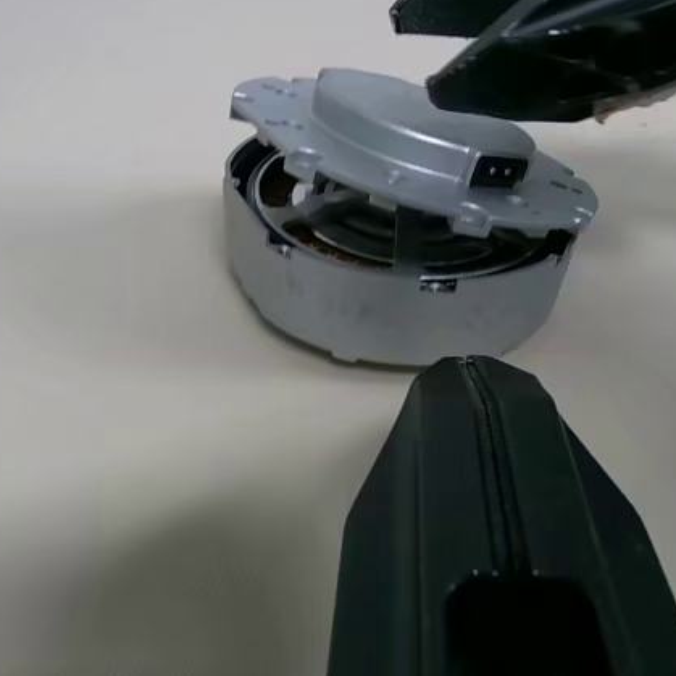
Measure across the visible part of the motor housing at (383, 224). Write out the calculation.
Physical span: about 8.7 cm
Edge pixels: (228, 161), (556, 295)
Span in pixels = sqrt((556 - 228)^2 + (295 - 161)^2) = 354 px
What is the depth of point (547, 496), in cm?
6.3
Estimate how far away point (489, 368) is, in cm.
8.7
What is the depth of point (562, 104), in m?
0.11
